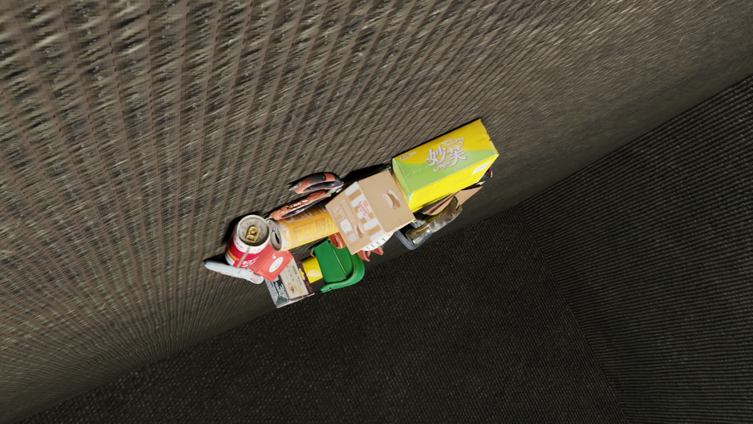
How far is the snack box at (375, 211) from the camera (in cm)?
85.9
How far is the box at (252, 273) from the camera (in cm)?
104.3
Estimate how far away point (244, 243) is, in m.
0.81
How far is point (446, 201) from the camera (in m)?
1.17
